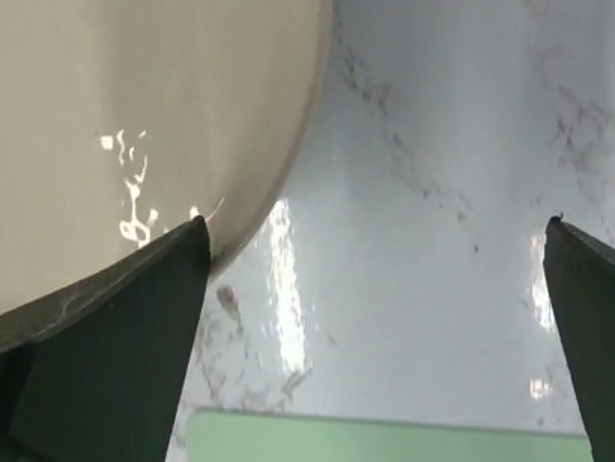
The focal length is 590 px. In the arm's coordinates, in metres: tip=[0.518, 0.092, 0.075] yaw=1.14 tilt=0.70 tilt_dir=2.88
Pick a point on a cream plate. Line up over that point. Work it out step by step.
Cream plate: at (86, 18)
Going straight down, the gripper lands at: (400, 189)
Gap right in the picture ≈ -0.091 m
Gap up in the picture ≈ 0.057 m
Picture right, in the arm's axes = (cos(yaw), sin(yaw)) = (cos(1.14), sin(1.14)) = (0.418, 0.909)
Picture up, in the arm's axes = (-sin(yaw), cos(yaw)) = (-0.909, 0.418)
Move = gap right * picture right + gap up * picture up = -0.091 * (0.418, 0.909) + 0.057 * (-0.909, 0.418) = (-0.090, -0.059) m
Goal = tip + move = (0.518, 0.092) + (-0.090, -0.059) = (0.428, 0.033) m
Length of the move = sqrt((-0.090)^2 + (-0.059)^2) = 0.108 m
Lined up to begin with (within 0.02 m)? 0.108 >= 0.02, so no
